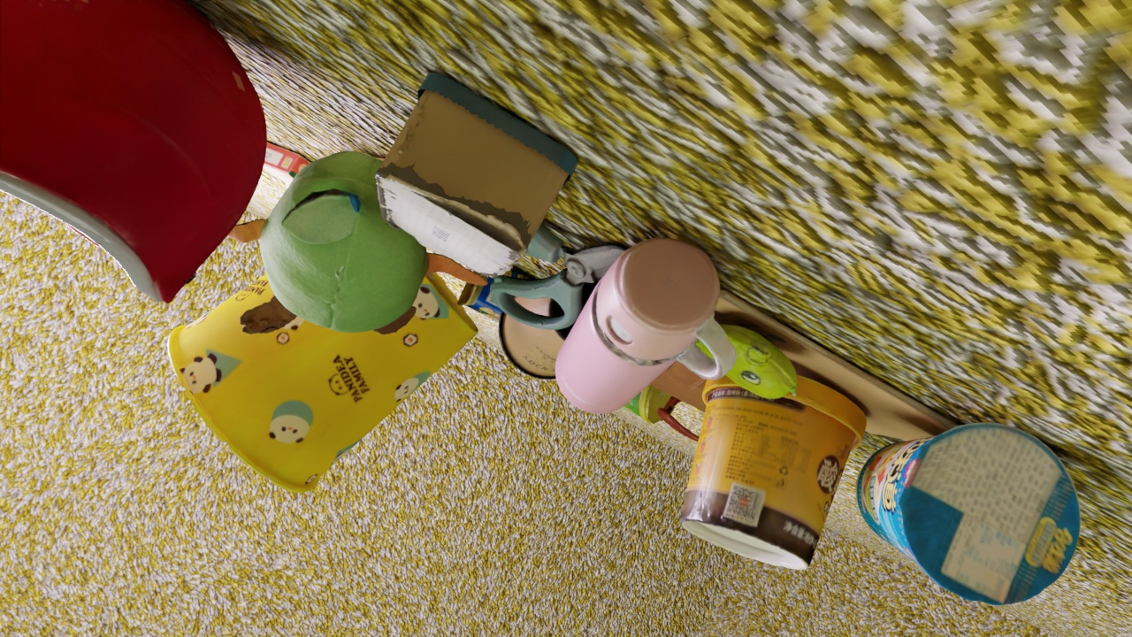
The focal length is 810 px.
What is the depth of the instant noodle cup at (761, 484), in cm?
58.6
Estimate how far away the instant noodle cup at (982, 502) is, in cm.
49.3
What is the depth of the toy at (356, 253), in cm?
63.2
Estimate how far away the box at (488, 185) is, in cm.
45.1
